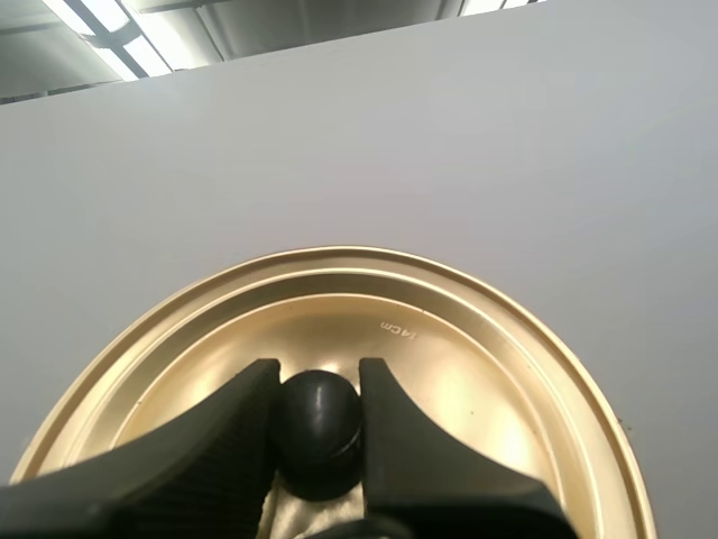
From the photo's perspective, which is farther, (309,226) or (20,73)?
(20,73)

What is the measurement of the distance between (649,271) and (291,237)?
0.20 meters

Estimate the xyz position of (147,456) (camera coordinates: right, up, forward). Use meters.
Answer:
(-0.036, -0.031, 0.070)

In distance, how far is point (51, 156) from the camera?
33.8cm

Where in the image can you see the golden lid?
(482, 372)

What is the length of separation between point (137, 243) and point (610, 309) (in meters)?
0.28

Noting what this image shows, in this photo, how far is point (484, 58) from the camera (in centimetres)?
35.0

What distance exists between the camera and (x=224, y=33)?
6.515ft

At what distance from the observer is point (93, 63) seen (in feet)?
6.37

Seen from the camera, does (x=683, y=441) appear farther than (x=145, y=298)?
No

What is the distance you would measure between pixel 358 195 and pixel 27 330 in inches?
8.43

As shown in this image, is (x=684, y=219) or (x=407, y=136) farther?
(x=407, y=136)

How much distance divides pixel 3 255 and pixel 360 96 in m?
0.27

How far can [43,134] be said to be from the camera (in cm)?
35.3

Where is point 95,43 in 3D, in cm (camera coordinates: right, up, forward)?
(-106.1, 88.1, 168.8)

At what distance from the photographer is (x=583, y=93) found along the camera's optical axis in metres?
0.32

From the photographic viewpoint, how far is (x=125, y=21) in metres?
1.61

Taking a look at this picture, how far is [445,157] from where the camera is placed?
11.66 inches
